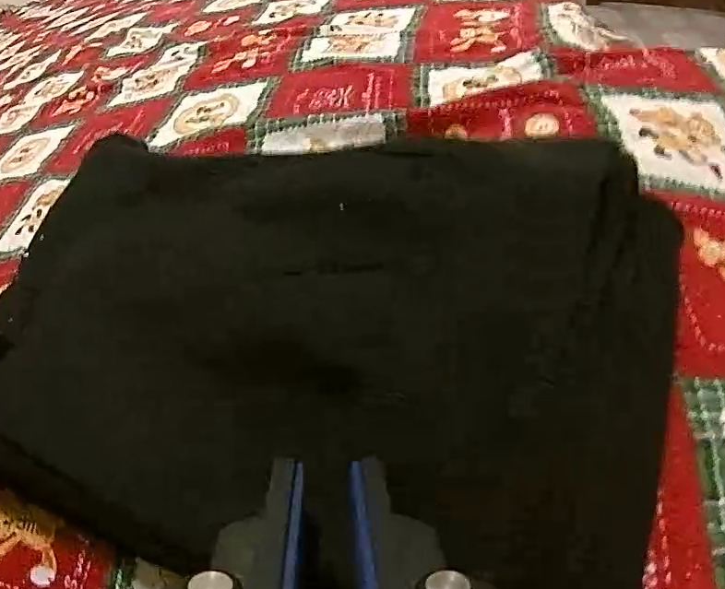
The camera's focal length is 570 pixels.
1. What distance is pixel [664, 75] from the camera at? Roughly is fine.
28 cm.
2. Depth ordering question: pixel [328, 135] in front of pixel [57, 74] relative to the camera? Yes or no?
Yes.
3. Find the depth of pixel [648, 388]. Roughly is fine.
14 cm.
4. What's the straight distance from pixel [270, 2] over to pixel [328, 135]? Roughly is fine.
37 cm.
5. From the camera's point of view, which is nearer: pixel [691, 170] or pixel [176, 476]?
Pixel [176, 476].
